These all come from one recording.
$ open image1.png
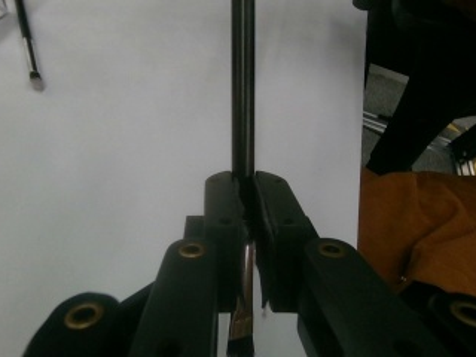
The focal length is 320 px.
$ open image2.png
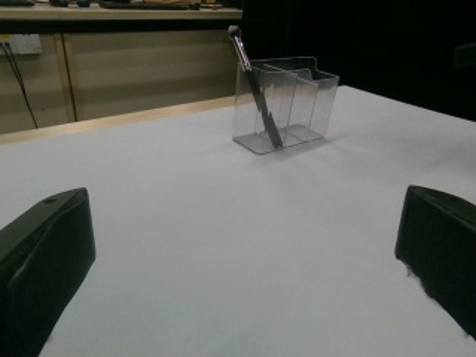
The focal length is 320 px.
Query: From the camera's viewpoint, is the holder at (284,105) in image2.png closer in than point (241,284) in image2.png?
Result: Nope.
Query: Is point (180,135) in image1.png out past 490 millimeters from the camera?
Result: Nope.
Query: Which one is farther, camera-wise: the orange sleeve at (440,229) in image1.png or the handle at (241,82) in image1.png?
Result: The orange sleeve.
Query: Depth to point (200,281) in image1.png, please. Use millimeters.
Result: About 61 millimeters.
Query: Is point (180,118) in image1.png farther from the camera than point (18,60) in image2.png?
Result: Nope.
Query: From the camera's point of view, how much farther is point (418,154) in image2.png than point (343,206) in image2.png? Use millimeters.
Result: About 126 millimeters.
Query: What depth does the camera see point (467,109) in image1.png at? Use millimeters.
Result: About 423 millimeters.
